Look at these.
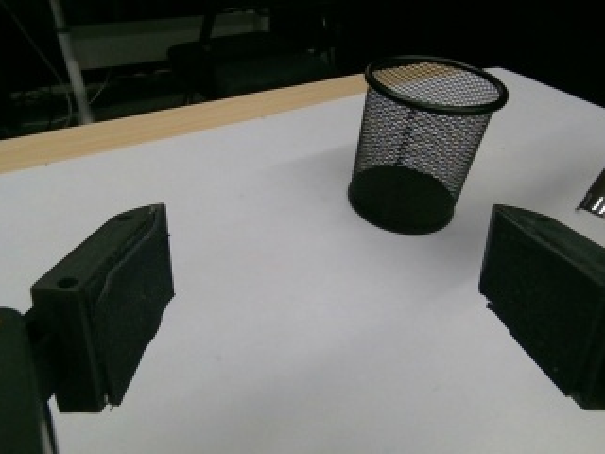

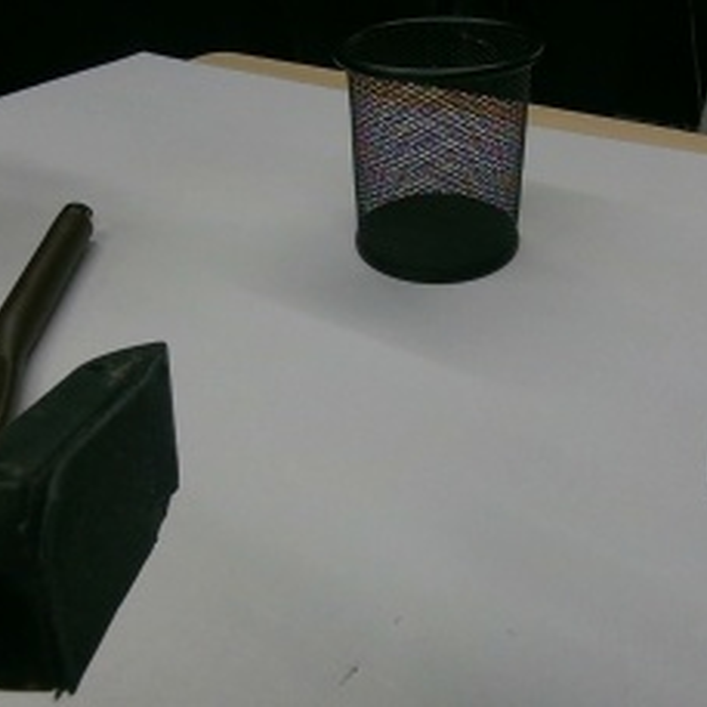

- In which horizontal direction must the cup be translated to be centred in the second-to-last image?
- left
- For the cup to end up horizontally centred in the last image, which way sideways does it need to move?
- left
